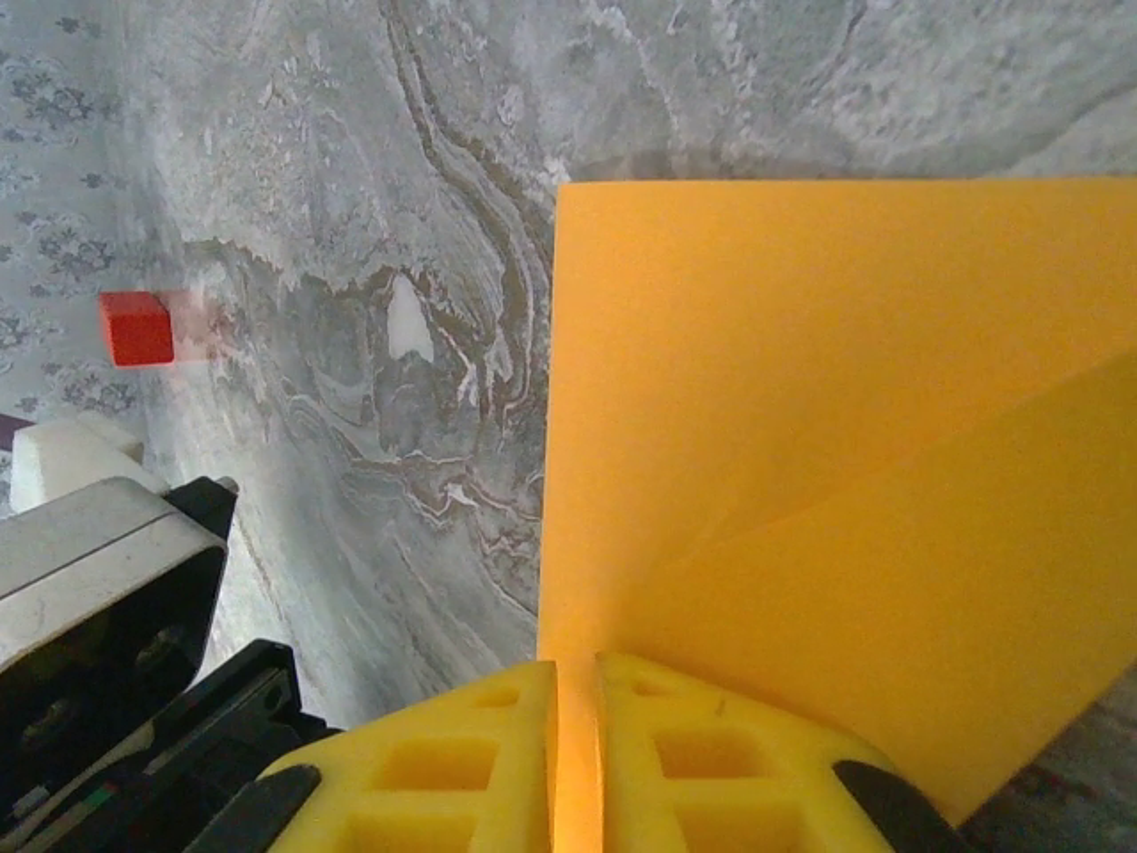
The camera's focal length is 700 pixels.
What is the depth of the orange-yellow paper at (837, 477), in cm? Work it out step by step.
Actual span ~ 5.1 cm
Edge pixels: (837, 183), (837, 724)
Span in pixels = 724 - 183 = 541 px
Depth = focal length * actual span / span in pixels = 700 * 5.1 / 541 = 6.6 cm
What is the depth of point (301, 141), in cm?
18.0
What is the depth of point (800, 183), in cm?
6.4
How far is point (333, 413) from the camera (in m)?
0.188
